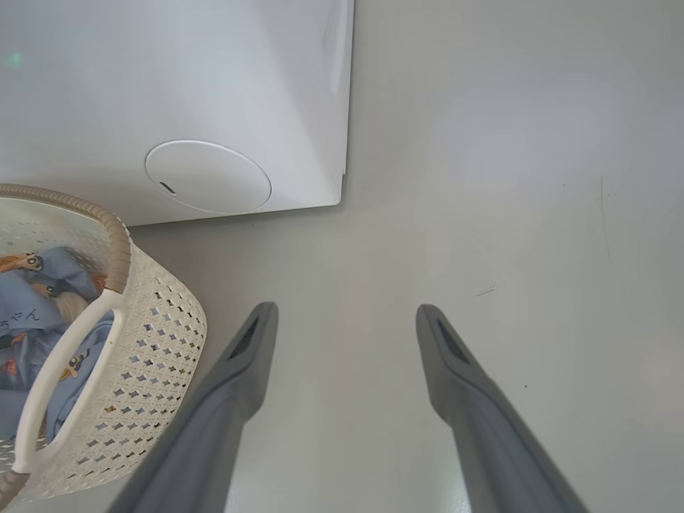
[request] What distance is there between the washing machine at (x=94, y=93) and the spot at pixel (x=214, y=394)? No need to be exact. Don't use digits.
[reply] twenty-three centimetres
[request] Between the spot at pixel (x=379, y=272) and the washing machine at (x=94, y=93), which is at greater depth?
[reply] the spot at pixel (x=379, y=272)
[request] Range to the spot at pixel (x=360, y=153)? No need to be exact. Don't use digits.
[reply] thirty-eight centimetres
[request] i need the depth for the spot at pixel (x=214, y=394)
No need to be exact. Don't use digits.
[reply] seven centimetres
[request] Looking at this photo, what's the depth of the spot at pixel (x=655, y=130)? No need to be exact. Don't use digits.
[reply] thirty-two centimetres
